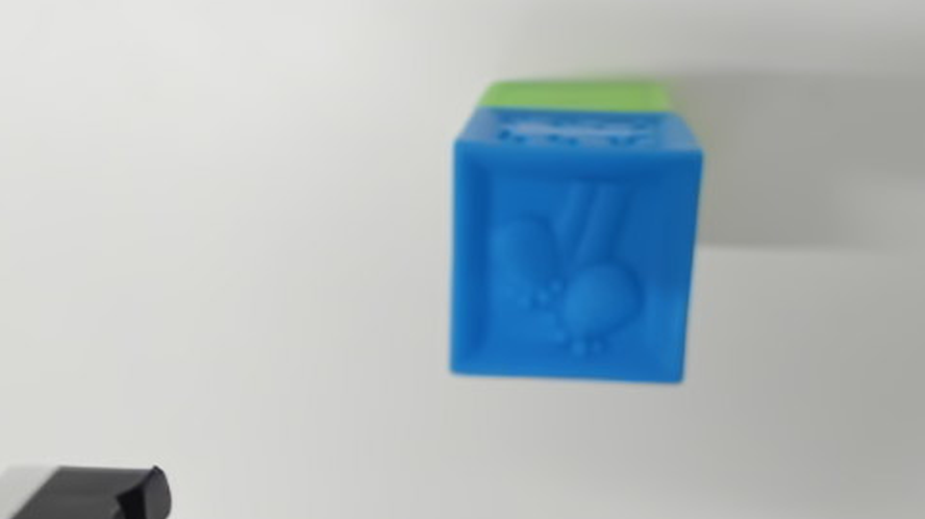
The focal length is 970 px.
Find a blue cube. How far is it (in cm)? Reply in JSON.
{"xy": [574, 241], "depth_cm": 21.5}
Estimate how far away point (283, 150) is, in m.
0.32
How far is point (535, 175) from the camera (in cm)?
21.0
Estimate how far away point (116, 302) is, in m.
0.33
